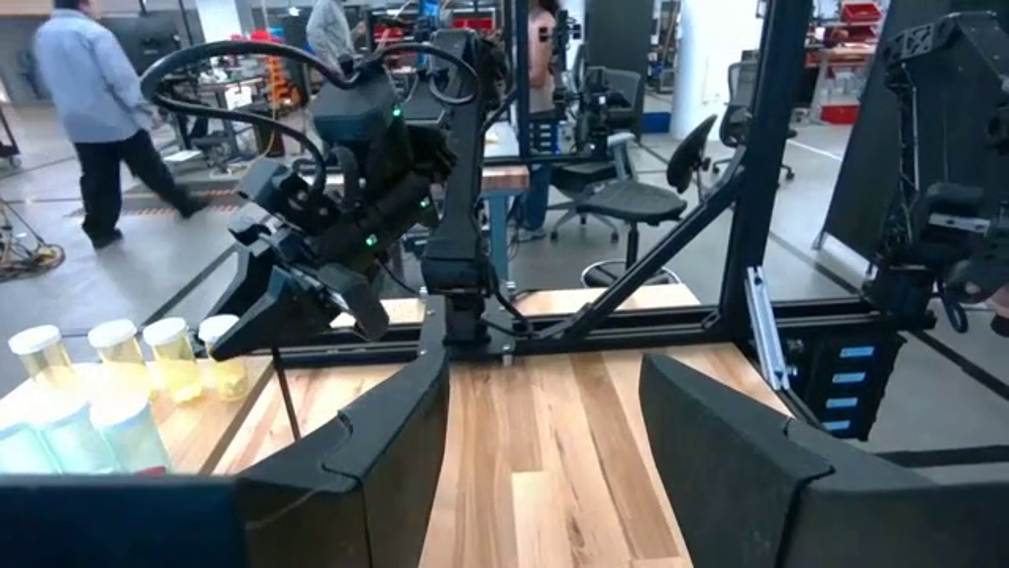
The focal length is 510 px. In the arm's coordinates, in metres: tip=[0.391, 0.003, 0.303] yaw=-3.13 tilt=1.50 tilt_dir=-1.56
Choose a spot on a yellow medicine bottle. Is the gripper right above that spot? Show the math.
Yellow medicine bottle: at (114, 341)
Where the gripper would land: below the image
Offset right in the image ≈ -0.292 m
Offset up in the image ≈ 0.217 m
Image right, in the arm's axes = (cos(yaw), sin(yaw)) = (cos(-3.13), sin(-3.13)) = (-1.000, -0.012)
Image up, in the arm's axes = (-sin(yaw), cos(yaw)) = (0.012, -1.000)
Move = offset right · image right + offset up · image up = -0.292 · (-1.000, -0.012) + 0.217 · (0.012, -1.000) = (0.295, -0.213) m
Target = tip + move = (0.391, 0.003) + (0.295, -0.213) = (0.686, -0.210) m
Length of the move = √(0.295² + (-0.213)²) = 0.364 m
Lined up (within 0.02 m)? 0.364 ≥ 0.02, so no
